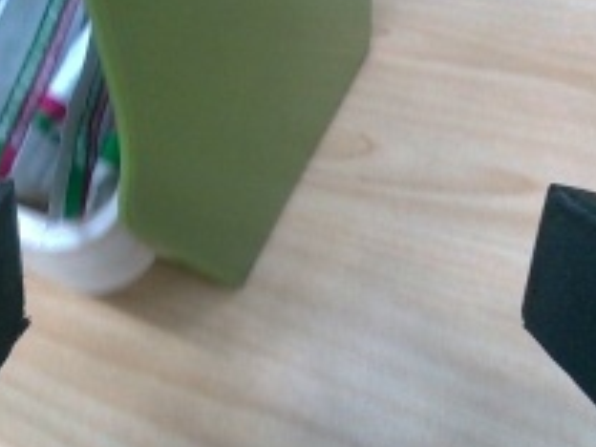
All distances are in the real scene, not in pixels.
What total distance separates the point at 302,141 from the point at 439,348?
0.073 metres

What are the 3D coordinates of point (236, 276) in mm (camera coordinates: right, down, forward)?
(-18, 15, 176)

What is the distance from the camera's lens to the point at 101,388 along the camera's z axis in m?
0.165

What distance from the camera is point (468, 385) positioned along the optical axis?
162 mm

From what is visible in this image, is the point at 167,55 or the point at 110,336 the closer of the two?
the point at 167,55

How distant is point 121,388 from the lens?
16.5 centimetres

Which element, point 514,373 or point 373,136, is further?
point 373,136

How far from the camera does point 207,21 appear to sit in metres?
0.123

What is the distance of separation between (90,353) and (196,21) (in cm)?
10.0

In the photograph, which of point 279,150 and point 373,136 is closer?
point 279,150

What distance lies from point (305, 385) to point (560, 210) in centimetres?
9.0

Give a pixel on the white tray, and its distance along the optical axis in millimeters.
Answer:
(84, 256), 121 millimeters

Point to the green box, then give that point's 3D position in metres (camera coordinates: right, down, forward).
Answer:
[236,30], at (-0.014, -0.043, 0.136)

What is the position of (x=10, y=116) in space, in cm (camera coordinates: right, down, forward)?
(-7.0, -2.6, 14.3)

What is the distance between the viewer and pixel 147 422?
15.9cm

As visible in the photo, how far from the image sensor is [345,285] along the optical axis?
181 mm

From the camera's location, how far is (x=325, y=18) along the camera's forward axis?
188 mm

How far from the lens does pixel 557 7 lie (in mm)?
254

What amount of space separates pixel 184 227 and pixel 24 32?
0.063 metres
